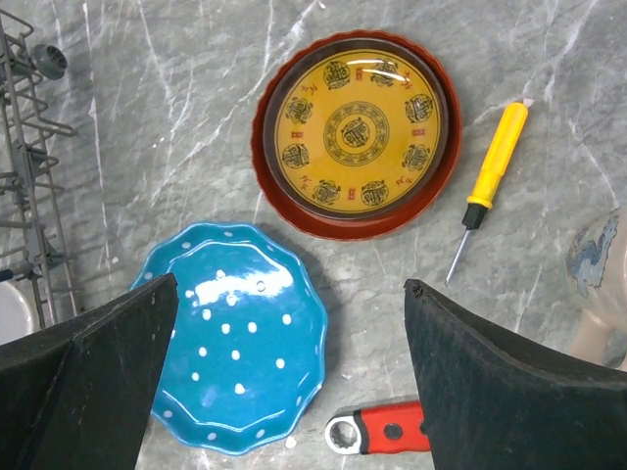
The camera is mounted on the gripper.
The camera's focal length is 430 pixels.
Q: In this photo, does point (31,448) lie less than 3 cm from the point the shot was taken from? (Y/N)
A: N.
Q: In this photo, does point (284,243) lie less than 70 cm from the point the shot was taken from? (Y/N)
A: Y.
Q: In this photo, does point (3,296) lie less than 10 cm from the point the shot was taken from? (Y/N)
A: N.
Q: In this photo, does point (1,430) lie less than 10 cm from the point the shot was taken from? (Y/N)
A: Y.
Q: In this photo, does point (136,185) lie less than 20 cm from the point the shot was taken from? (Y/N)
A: N.
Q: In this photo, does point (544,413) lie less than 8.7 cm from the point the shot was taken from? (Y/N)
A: Y.
